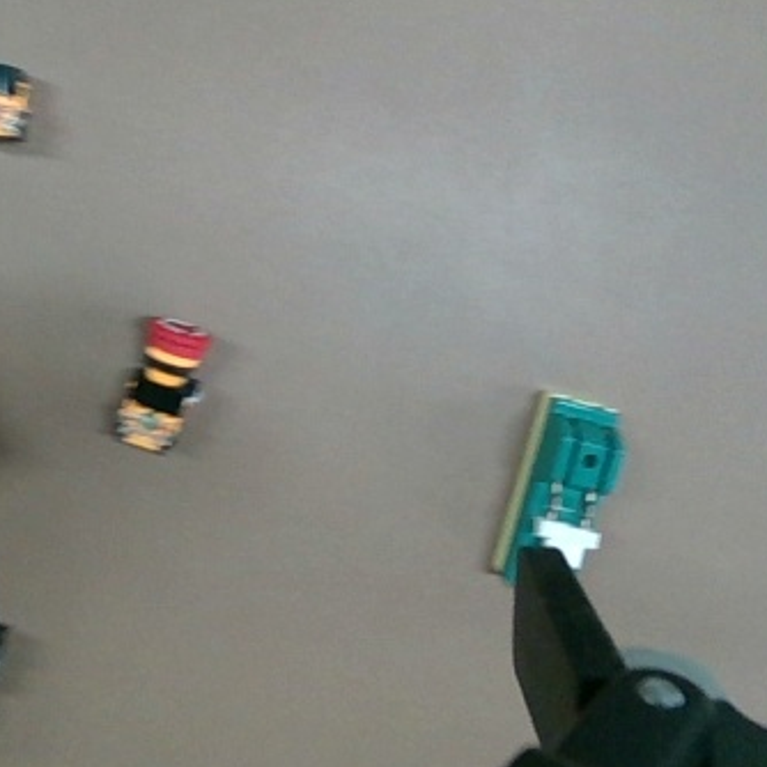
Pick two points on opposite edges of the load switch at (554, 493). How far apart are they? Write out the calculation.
Actual size ≈ 5.1 cm
Edges: (518, 482), (597, 506)
Size in pixels = √((597 − 518)² + (506 − 482)²) = 83 px
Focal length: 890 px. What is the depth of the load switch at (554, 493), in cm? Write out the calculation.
Distance from the camera = focal length × actual size ÷ size in pixels = 890 × 5.1 ÷ 83 = 54.7 cm
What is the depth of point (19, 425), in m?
0.535
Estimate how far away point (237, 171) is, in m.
0.537
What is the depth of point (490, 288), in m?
0.558
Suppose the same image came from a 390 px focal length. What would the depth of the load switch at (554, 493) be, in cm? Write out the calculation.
Distance from the camera = focal length × actual size ÷ size in pixels = 390 × 5.1 ÷ 83 = 24.0 cm
